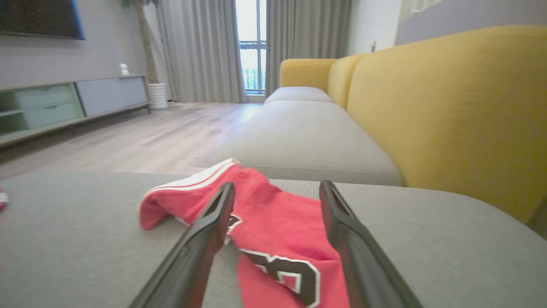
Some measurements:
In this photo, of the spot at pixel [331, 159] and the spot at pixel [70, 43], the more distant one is the spot at pixel [70, 43].
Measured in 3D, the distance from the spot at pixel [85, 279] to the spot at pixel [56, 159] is 183 centimeters.
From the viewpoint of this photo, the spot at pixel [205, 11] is 309 centimeters away.
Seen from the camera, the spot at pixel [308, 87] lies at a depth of 253 centimeters.
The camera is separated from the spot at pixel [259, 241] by 20 centimeters.
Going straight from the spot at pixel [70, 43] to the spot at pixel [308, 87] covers 254 centimeters.
